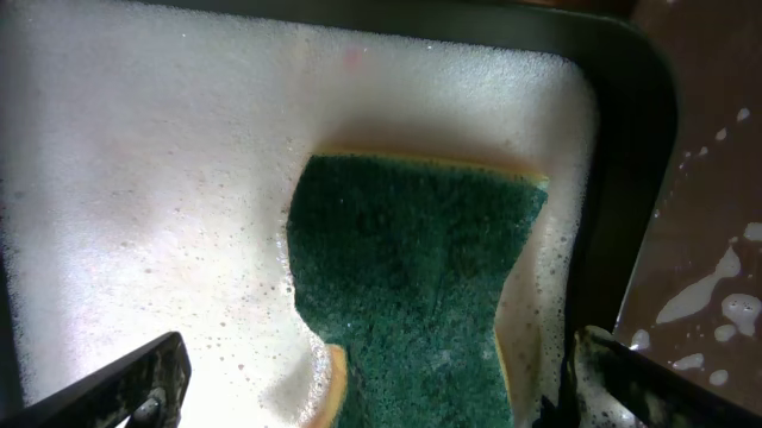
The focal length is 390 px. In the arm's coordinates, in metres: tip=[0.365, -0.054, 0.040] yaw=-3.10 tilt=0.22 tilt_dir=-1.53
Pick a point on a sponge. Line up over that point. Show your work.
Sponge: at (411, 274)
Where the gripper would land: (380, 305)
Offset right in the picture ≈ 0.008 m
Offset up in the picture ≈ 0.012 m
Picture right, in the arm's axes = (cos(yaw), sin(yaw)) = (cos(-3.10), sin(-3.10)) = (-0.999, -0.042)
Picture up, in the arm's axes = (-sin(yaw), cos(yaw)) = (0.042, -0.999)
Move = offset right × picture right + offset up × picture up = 0.008 × (-0.999, -0.042) + 0.012 × (0.042, -0.999) = (-0.007, -0.012) m
Target = tip + move = (0.365, -0.054) + (-0.007, -0.012) = (0.358, -0.066) m
Distance to move = √((-0.007)² + (-0.012)²) = 0.014 m
Already lined up (within 0.02 m)? 0.014 < 0.02, so yes
